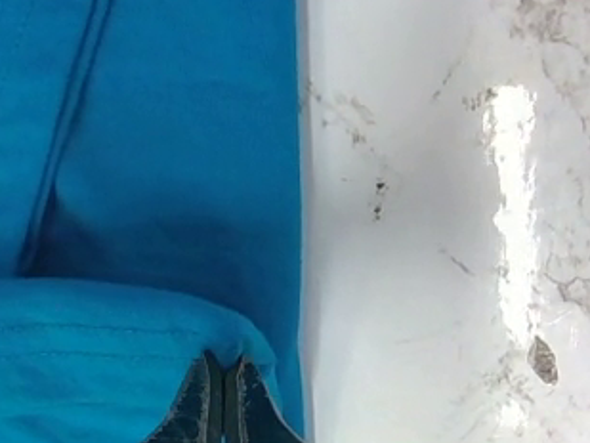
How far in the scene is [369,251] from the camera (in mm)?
176

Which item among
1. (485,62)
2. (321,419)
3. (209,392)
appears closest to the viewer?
(209,392)

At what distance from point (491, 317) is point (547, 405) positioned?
0.089ft

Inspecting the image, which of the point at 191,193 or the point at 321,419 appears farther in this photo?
the point at 321,419

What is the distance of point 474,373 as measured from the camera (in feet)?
0.598

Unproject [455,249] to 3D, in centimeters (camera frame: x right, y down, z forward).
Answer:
(3.6, 0.6, 17.3)

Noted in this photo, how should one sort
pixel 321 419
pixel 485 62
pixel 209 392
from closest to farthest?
pixel 209 392
pixel 485 62
pixel 321 419

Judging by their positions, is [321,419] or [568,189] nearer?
[568,189]

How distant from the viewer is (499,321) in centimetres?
17.7

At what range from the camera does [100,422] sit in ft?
0.577

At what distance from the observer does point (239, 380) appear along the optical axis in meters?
0.129

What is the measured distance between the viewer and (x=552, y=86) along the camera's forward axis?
158mm

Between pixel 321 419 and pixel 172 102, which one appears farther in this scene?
pixel 321 419

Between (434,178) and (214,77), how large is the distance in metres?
0.053

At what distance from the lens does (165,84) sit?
165 mm

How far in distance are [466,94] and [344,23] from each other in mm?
29

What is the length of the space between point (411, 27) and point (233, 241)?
0.196 ft

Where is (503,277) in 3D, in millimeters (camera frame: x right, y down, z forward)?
(47, 13, 173)

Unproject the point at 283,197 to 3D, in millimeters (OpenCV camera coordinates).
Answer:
(-3, -5, 169)

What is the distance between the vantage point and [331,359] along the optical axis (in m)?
0.187

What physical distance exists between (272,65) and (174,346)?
0.210 ft

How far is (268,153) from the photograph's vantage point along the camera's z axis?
166 millimetres

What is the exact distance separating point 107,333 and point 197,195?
37 millimetres
